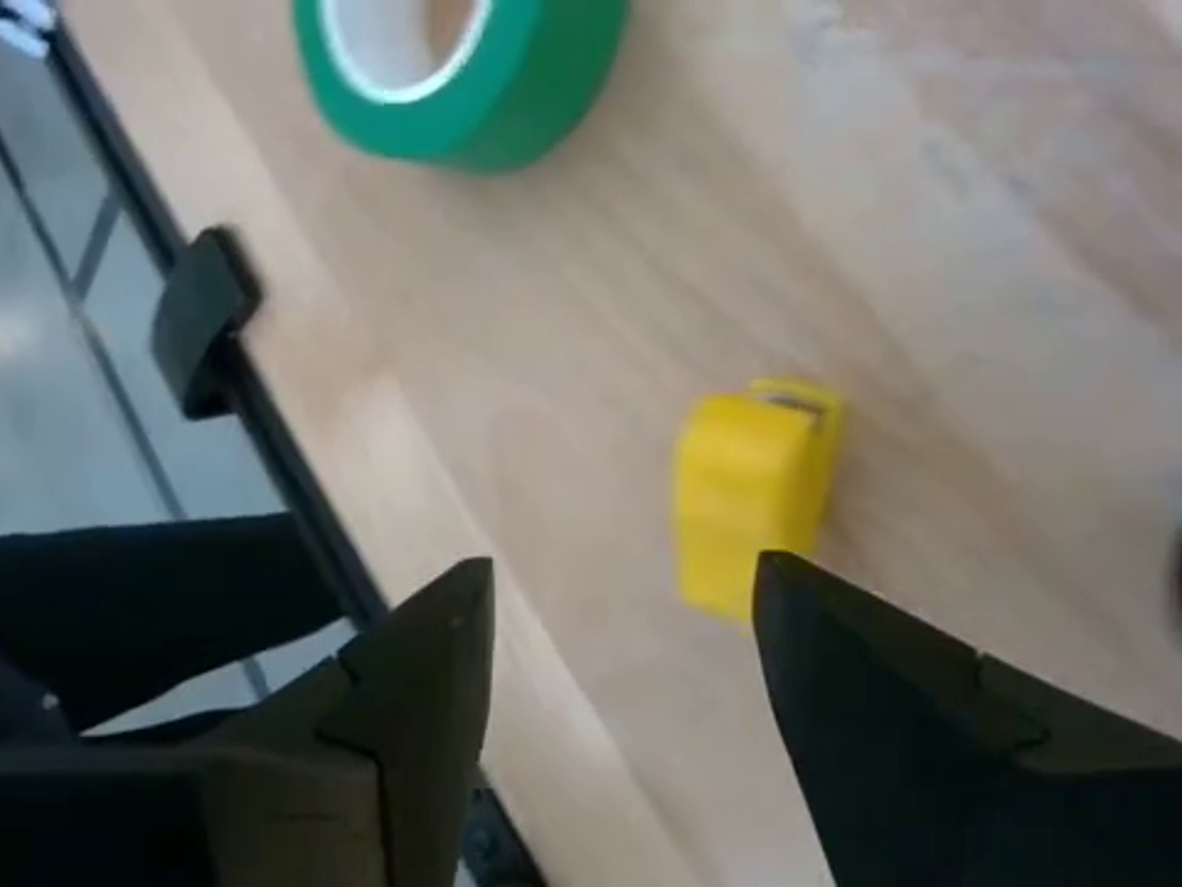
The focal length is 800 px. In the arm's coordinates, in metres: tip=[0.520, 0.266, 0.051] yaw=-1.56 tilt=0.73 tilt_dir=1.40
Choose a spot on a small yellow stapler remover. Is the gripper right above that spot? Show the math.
Small yellow stapler remover: at (752, 496)
Where the gripper would land: (701, 542)
Gap right in the picture ≈ 0.008 m
Gap up in the picture ≈ 0.009 m
Picture right, in the arm's axes = (cos(yaw), sin(yaw)) = (cos(-1.56), sin(-1.56)) = (0.011, -1.000)
Picture up, in the arm's axes = (-sin(yaw), cos(yaw)) = (1.000, 0.011)
Move = gap right × picture right + gap up × picture up = 0.008 × (0.011, -1.000) + 0.009 × (1.000, 0.011) = (0.009, -0.008) m
New position = tip + move = (0.520, 0.266) + (0.009, -0.008) = (0.529, 0.258) m
Length of the move = √(0.009² + (-0.008)²) = 0.012 m
Lined up (within 0.02 m)? 0.012 < 0.02, so yes
